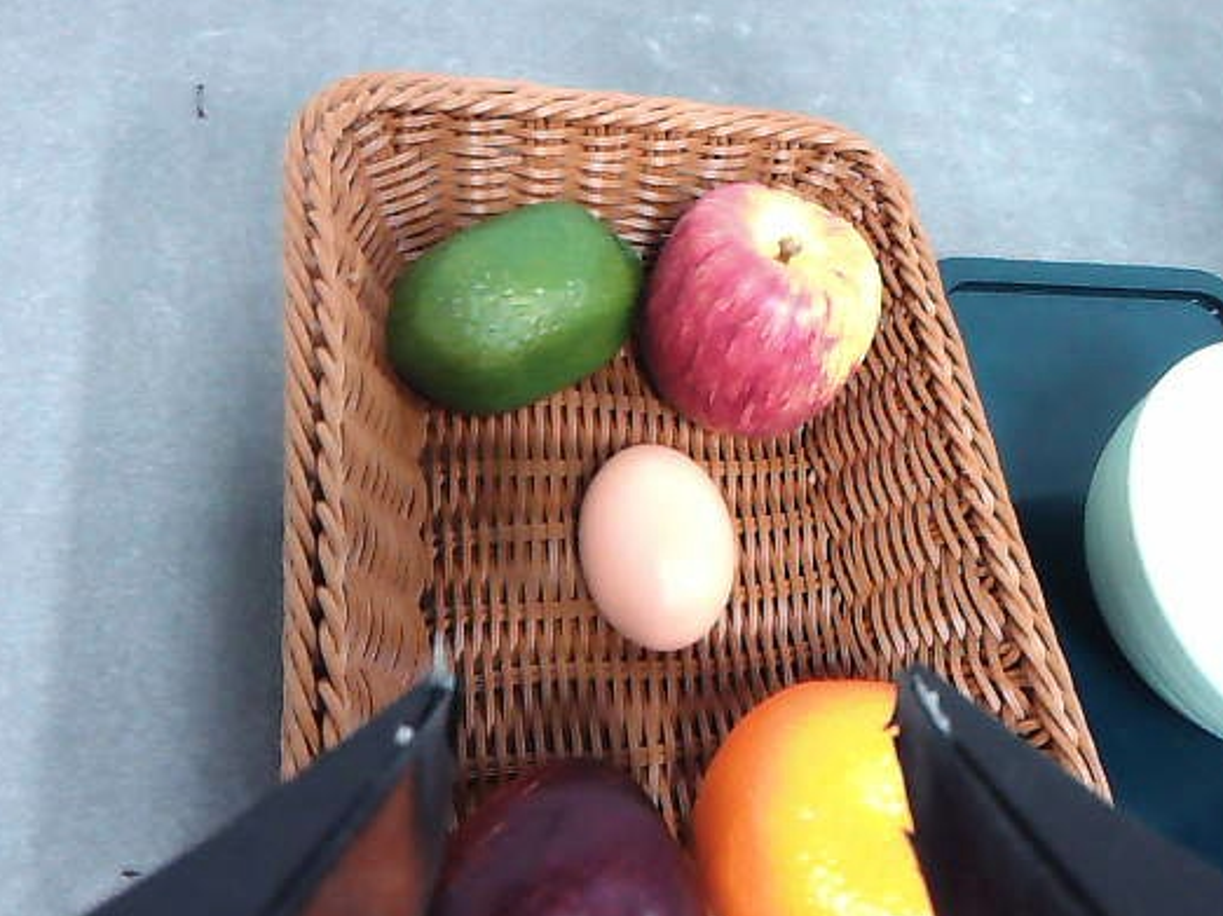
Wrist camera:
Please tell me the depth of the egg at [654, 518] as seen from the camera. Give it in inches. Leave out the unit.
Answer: 11.6
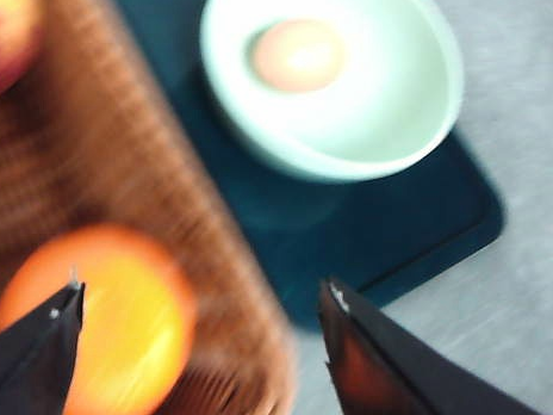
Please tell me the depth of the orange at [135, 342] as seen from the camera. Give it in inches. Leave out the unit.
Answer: 7.8
